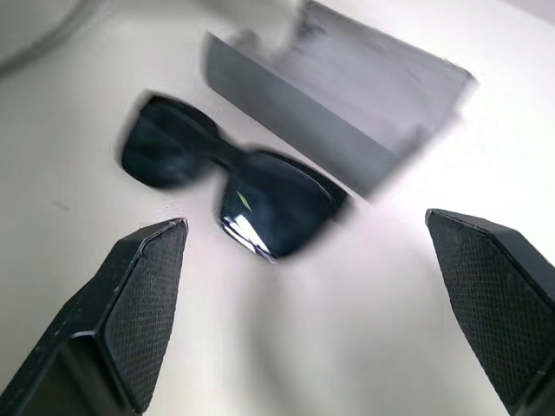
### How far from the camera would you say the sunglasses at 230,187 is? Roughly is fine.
That's 7 in.

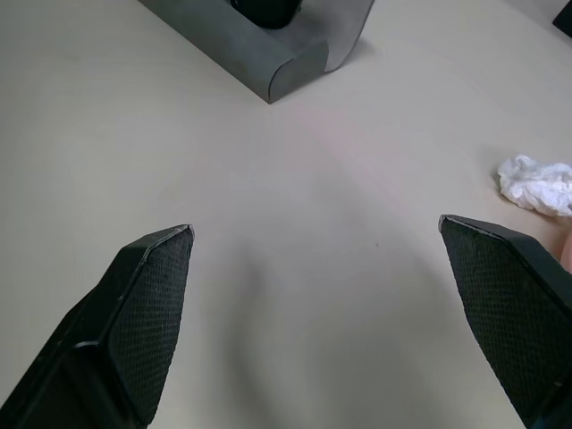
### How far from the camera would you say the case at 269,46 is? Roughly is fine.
That's 8 in.

